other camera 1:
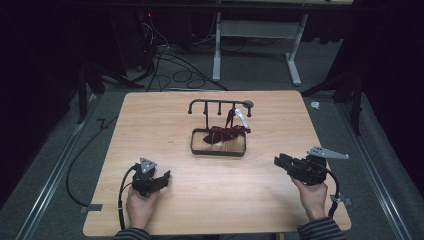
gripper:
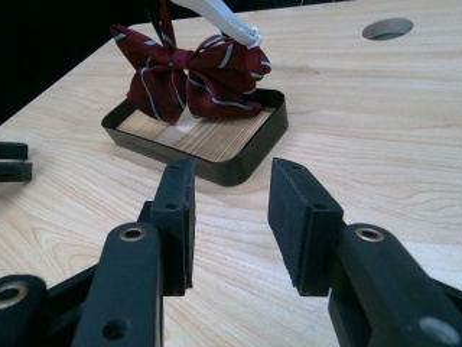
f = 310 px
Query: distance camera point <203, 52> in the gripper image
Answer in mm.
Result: The range from the camera to point <203, 52> in the gripper image is 240 mm.
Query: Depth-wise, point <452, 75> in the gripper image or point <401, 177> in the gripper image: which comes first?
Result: Looking at point <452, 75> in the gripper image and point <401, 177> in the gripper image, what sits nearer the lens is point <401, 177> in the gripper image.
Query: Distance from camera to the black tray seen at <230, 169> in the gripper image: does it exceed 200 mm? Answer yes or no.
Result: yes
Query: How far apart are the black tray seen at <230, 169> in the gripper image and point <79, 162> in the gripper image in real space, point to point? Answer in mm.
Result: In the real scene, the black tray seen at <230, 169> in the gripper image and point <79, 162> in the gripper image are separated by 213 mm, point to point.
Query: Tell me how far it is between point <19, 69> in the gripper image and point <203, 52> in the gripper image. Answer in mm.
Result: Point <203, 52> in the gripper image lies at a distance from point <19, 69> in the gripper image of about 789 mm.
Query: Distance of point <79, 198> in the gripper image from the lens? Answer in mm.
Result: Point <79, 198> in the gripper image is at a depth of 316 mm.
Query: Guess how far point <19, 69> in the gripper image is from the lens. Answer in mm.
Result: From where the picture was taken, point <19, 69> in the gripper image is about 787 mm away.
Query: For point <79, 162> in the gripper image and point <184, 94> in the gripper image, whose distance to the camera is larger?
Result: When point <79, 162> in the gripper image and point <184, 94> in the gripper image are compared by camera distance, the farther is point <79, 162> in the gripper image.
